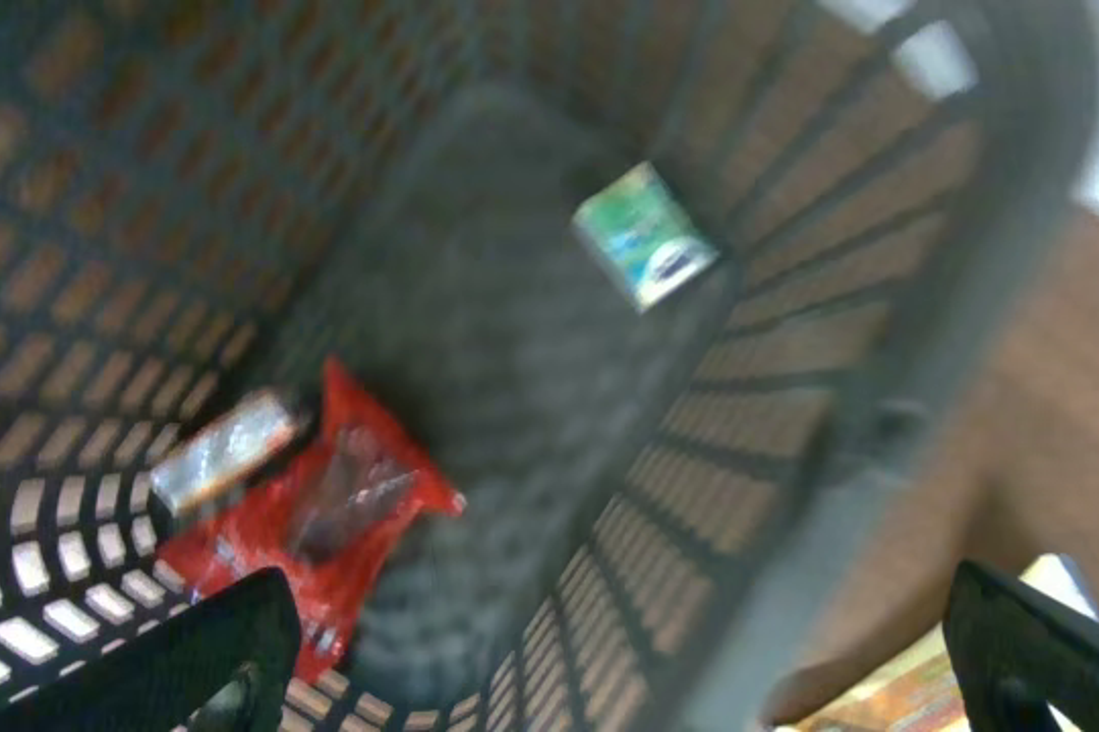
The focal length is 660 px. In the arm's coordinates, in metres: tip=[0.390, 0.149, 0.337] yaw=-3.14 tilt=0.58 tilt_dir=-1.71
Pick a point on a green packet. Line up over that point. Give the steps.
Green packet: at (635, 226)
Going straight down, the gripper lands at: (577, 479)
Offset right in the picture ~ 0.031 m
Offset up in the picture ~ 0.154 m
Picture right, in the arm's axes = (cos(yaw), sin(yaw)) = (cos(-3.14), sin(-3.14)) = (-1.000, -0.002)
Picture up, in the arm's axes = (-sin(yaw), cos(yaw)) = (0.002, -1.000)
Move = offset right * picture right + offset up * picture up = 0.031 * (-1.000, -0.002) + 0.154 * (0.002, -1.000) = (-0.031, -0.154) m
Target = tip + move = (0.390, 0.149) + (-0.031, -0.154) = (0.359, -0.005) m
Distance to move = sqrt((-0.031)**2 + (-0.154)**2) = 0.157 m
Lined up before the move (within 0.02 m)? 0.157 >= 0.02, so no
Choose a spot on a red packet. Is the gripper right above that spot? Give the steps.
Red packet: at (239, 545)
Going straight down, the gripper lands at: (577, 479)
Offset right in the picture ~ -0.184 m
Offset up in the picture ~ -0.035 m
Picture right, in the arm's axes = (cos(yaw), sin(yaw)) = (cos(-3.14), sin(-3.14)) = (-1.000, -0.002)
Picture up, in the arm's axes = (-sin(yaw), cos(yaw)) = (0.002, -1.000)
Move = offset right * picture right + offset up * picture up = -0.184 * (-1.000, -0.002) + (-0.035) * (0.002, -1.000) = (0.184, 0.035) m
Target = tip + move = (0.390, 0.149) + (0.184, 0.035) = (0.574, 0.184) m
Distance to move = sqrt(0.184**2 + 0.035**2) = 0.187 m
Lined up (within 0.02 m)? 0.187 >= 0.02, so no
